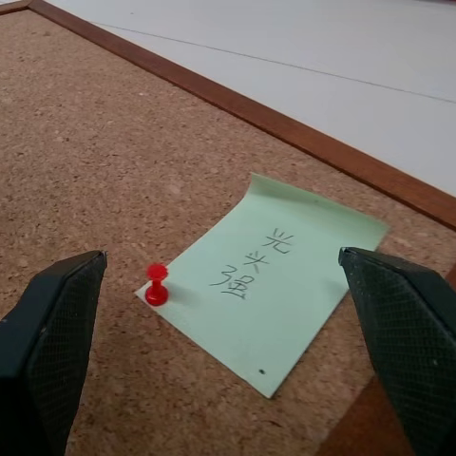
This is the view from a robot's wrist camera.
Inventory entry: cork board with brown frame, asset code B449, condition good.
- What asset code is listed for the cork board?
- Asset code B449
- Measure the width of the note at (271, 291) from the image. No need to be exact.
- 50 millimeters
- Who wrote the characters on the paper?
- The photo can't show who wrote them.
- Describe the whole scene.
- A pale green sheet of paper with dark handwritten characters lies on a cork board with a brown frame. A red push pin is at one corner of the paper, and two dark gripper fingers reach in from the left and right. Beyond the frame is a pale surface with a thin line across it.
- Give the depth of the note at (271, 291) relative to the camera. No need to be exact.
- 118 millimeters
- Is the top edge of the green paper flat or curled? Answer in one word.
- Curled
